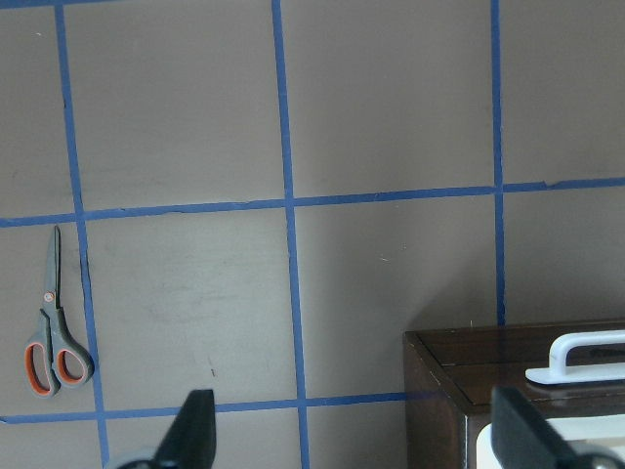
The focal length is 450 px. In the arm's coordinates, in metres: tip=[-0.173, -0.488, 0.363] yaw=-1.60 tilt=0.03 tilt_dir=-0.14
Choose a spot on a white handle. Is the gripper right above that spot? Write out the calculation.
White handle: pixel (559, 373)
Spot straight below the gripper: (325, 260)
Error right in the picture ≈ 0.185 m
Error up in the picture ≈ -0.072 m
Picture right, in the arm's axes = (cos(yaw), sin(yaw)) = (cos(-1.60), sin(-1.60)) = (-0.029, -1.000)
Picture up, in the arm's axes = (-sin(yaw), cos(yaw)) = (1.000, -0.029)
Move = error right × picture right + error up × picture up = 0.185 × (-0.029, -1.000) + (-0.072) × (1.000, -0.029) = (-0.077, -0.183) m
New position = tip + move = (-0.173, -0.488) + (-0.077, -0.183) = (-0.250, -0.671) m
Distance to move = √((-0.077)² + (-0.183)²) = 0.199 m
Lined up (within 0.02 m)? 0.199 ≥ 0.02, so no
